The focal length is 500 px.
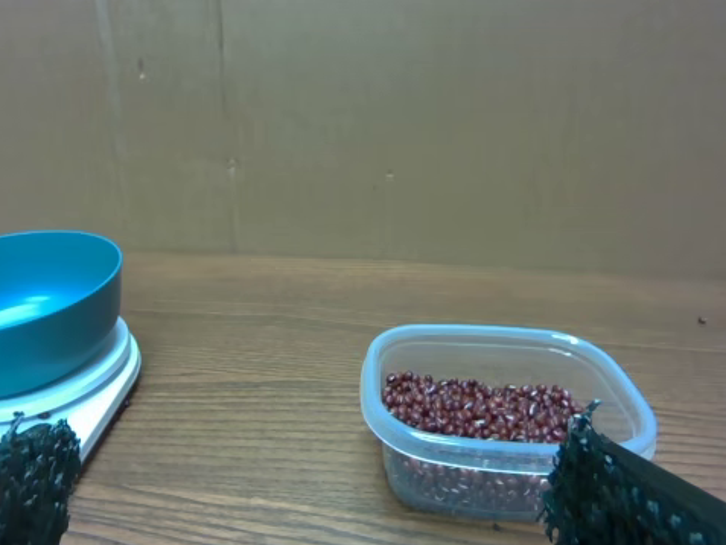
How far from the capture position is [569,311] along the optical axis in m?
0.53

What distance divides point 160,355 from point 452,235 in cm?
36.7

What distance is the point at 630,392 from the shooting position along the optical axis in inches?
11.72

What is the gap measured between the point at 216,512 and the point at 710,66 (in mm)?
618

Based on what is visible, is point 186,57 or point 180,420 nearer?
point 180,420

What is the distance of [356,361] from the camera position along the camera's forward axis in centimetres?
43.5

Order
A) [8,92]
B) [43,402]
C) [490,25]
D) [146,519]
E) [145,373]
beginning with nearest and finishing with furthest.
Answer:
[146,519], [43,402], [145,373], [490,25], [8,92]

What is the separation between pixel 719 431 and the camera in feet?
1.25

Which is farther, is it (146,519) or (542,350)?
(542,350)

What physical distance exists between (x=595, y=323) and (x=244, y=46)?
472 mm

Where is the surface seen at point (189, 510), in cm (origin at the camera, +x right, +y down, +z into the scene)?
(-10.5, 14.3, 28.9)

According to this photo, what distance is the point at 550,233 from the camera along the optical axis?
0.61m

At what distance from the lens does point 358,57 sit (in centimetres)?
53.8

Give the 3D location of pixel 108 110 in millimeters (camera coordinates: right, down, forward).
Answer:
(-305, -195, 566)

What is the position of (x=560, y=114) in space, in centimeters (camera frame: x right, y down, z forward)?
(21.5, -17.2, 55.8)

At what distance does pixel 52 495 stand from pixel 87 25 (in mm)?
606

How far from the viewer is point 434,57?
537 millimetres

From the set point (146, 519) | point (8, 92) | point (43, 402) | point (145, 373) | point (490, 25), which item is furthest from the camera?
point (8, 92)

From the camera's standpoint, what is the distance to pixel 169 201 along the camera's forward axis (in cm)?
61.1

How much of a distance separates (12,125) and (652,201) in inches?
30.48

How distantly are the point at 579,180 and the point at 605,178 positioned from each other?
0.03 metres

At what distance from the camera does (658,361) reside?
1.499 ft

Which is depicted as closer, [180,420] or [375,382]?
[375,382]
